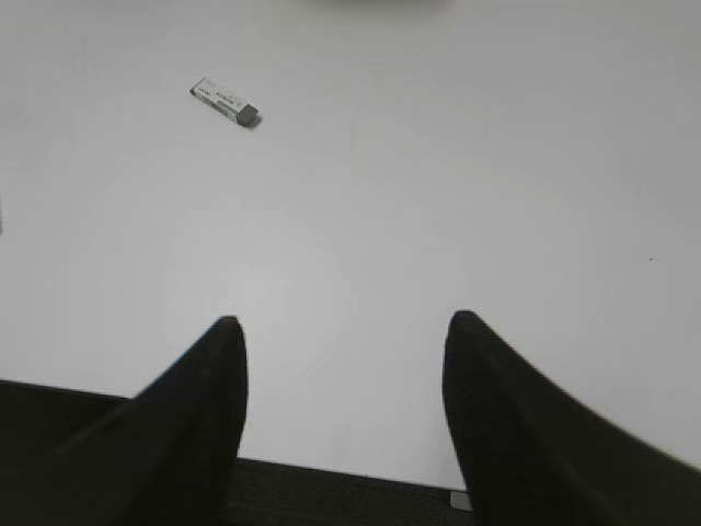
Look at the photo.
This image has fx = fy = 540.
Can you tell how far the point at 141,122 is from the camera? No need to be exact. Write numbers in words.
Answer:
Forty-two centimetres
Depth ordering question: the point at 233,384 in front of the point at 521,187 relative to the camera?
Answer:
Yes
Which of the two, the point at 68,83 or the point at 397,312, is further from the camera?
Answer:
The point at 68,83
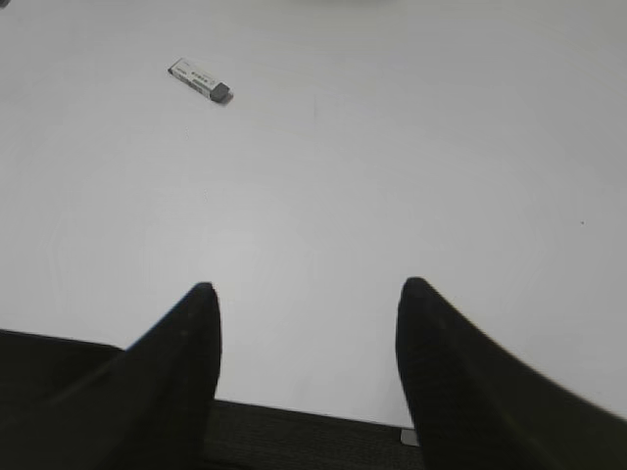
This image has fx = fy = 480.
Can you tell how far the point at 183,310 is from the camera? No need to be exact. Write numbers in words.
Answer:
Ten centimetres
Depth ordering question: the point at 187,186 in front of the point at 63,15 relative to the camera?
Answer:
Yes
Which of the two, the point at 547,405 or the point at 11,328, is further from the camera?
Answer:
The point at 11,328
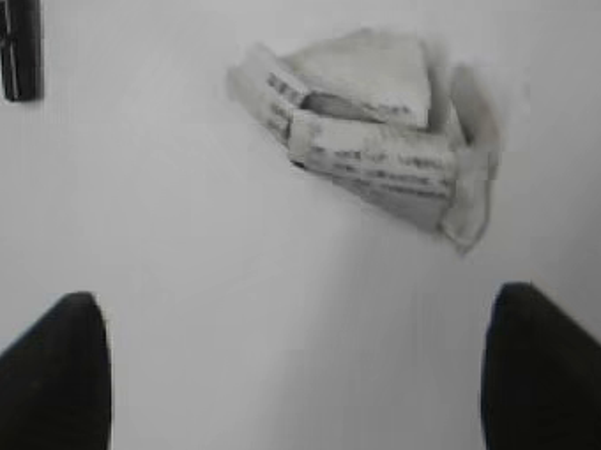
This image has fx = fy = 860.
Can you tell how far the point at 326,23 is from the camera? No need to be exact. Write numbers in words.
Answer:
Twenty-two centimetres
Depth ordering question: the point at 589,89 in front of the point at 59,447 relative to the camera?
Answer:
No
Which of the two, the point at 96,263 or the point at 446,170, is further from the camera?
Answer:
The point at 96,263
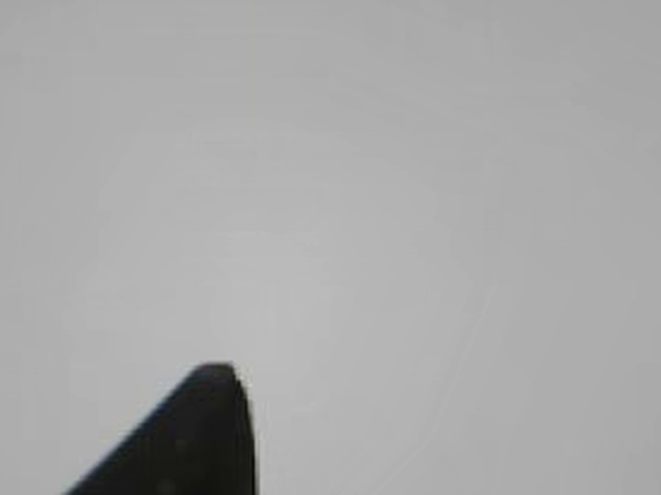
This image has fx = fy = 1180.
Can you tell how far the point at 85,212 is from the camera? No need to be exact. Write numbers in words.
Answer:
Thirty-eight centimetres
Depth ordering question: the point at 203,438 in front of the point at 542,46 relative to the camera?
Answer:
Yes
